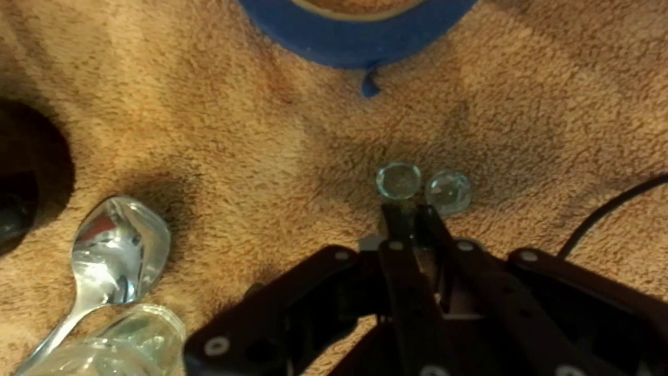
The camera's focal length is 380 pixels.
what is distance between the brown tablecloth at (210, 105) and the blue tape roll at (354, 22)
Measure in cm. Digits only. 6.9
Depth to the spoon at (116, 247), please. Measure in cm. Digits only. 15.2
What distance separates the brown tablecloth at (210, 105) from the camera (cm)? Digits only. 16.1
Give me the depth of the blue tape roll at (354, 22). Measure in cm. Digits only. 13.4
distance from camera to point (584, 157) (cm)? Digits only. 16.7
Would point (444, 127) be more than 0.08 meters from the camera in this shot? yep
